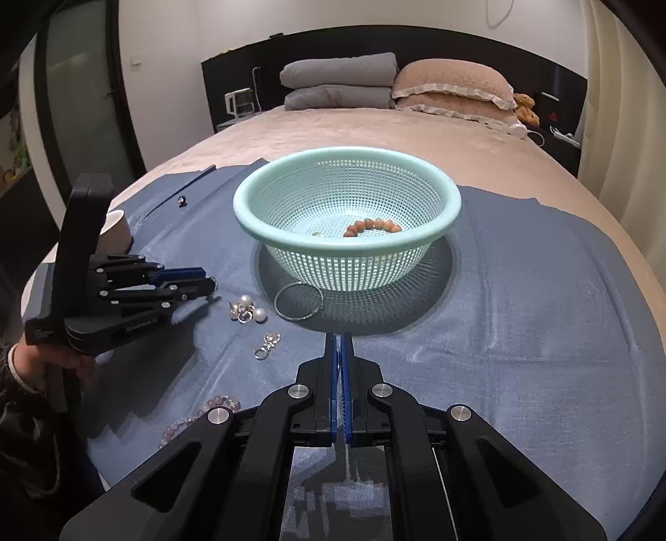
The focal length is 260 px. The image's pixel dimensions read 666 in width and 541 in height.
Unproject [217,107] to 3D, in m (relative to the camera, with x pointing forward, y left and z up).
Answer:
(1.723, 1.014, 1.484)

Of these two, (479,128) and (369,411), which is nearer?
(369,411)

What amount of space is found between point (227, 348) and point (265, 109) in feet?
6.61

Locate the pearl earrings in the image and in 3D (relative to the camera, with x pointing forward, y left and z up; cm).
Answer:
(247, 309), at (22.2, 7.7, -3.0)

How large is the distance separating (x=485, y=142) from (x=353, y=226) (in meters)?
0.69

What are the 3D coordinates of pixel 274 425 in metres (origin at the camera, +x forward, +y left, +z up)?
(0.063, 0.017, -0.042)

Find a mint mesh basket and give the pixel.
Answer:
(333, 244)

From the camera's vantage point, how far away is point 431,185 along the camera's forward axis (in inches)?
9.62

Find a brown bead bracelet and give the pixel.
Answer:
(372,225)

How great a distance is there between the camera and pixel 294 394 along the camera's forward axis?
77 millimetres

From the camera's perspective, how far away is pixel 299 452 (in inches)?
5.22

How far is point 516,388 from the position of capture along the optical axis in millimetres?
143

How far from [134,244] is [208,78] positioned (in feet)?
7.21

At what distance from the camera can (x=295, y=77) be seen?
1.08 m

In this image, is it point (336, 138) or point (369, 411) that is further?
point (336, 138)

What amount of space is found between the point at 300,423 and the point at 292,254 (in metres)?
0.14

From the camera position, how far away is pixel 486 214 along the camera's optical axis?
0.30m

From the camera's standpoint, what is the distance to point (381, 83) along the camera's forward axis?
40.24 inches

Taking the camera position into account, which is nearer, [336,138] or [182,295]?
[182,295]

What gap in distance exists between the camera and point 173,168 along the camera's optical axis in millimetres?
622
